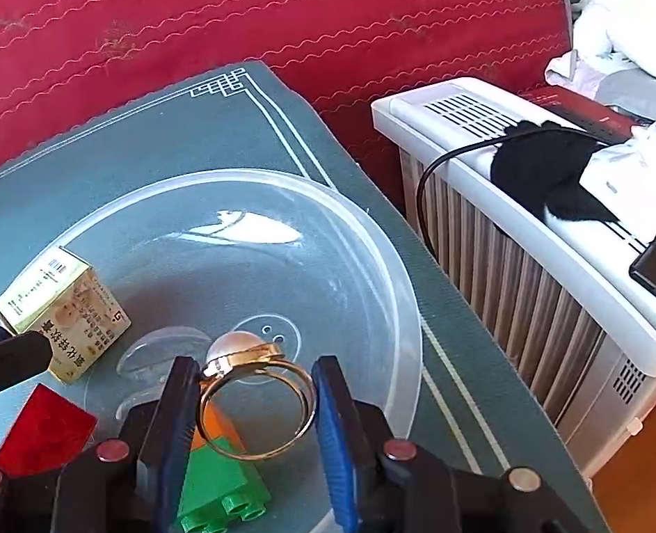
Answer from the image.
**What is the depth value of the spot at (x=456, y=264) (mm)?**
593 mm

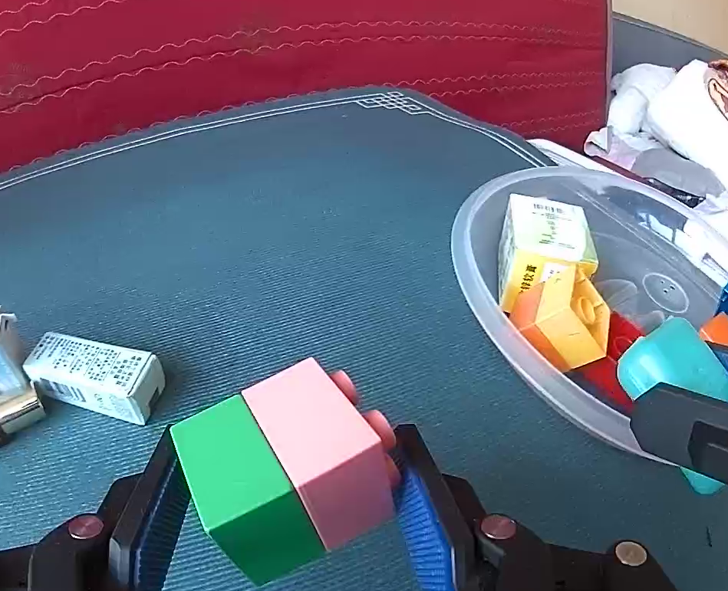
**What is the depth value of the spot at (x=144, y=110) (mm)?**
511 mm

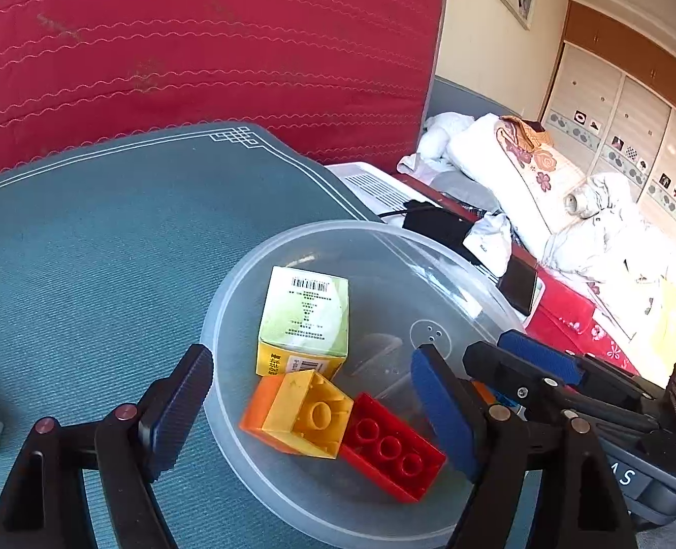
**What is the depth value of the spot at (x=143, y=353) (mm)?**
160 mm

